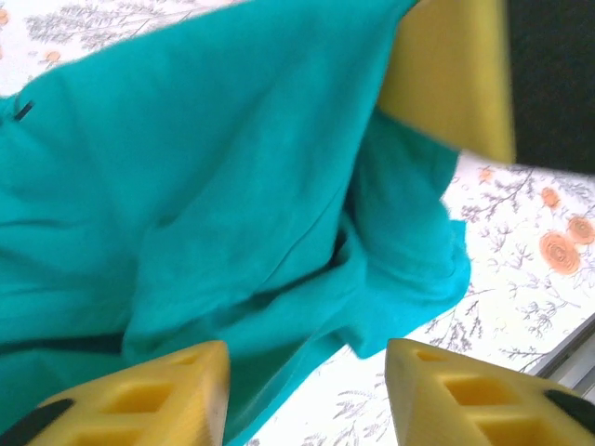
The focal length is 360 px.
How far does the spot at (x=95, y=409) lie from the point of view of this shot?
Looks like 6.2 centimeters.
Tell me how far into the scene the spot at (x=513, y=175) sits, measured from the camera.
The spot at (x=513, y=175) sits about 33.7 centimeters away.
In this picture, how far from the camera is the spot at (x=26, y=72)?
27.0 centimeters or so.
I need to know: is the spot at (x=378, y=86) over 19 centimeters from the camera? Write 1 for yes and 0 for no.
0
